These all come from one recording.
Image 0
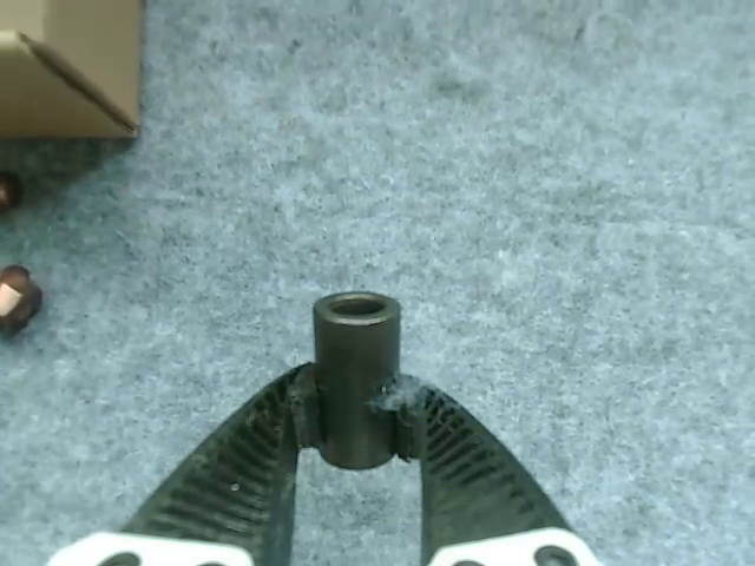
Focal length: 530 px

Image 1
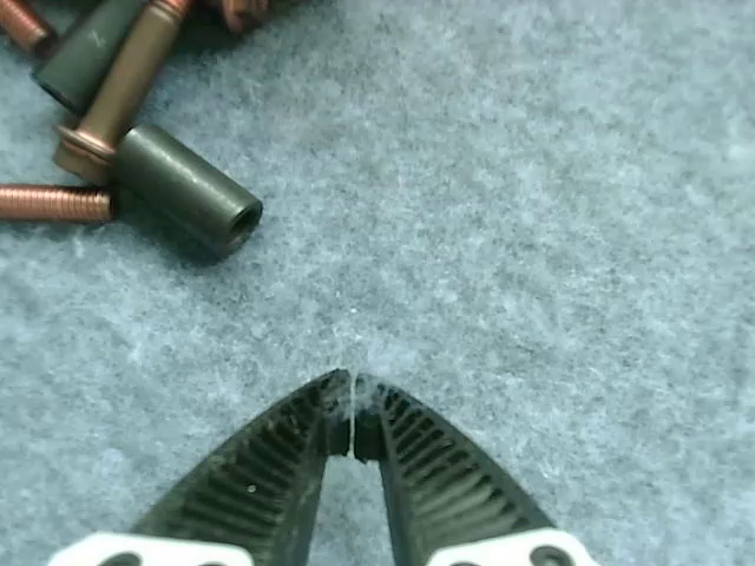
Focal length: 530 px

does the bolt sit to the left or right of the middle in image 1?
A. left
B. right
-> A
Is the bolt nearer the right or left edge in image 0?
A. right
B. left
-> B
